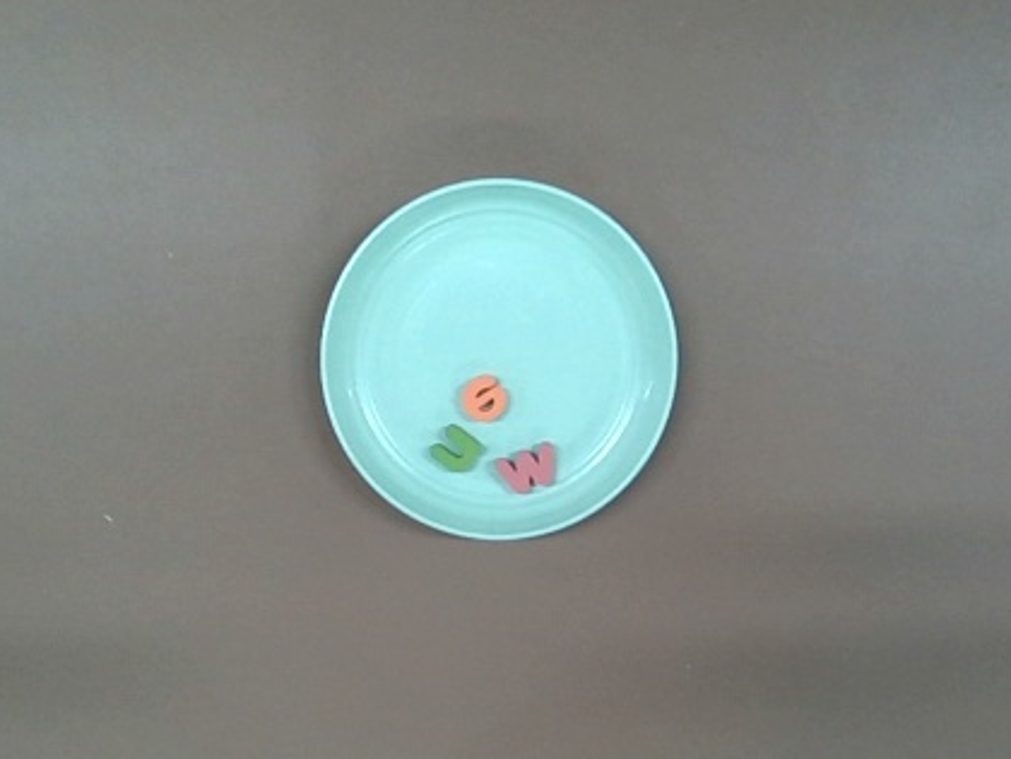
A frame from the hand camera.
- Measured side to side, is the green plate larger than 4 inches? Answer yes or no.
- yes
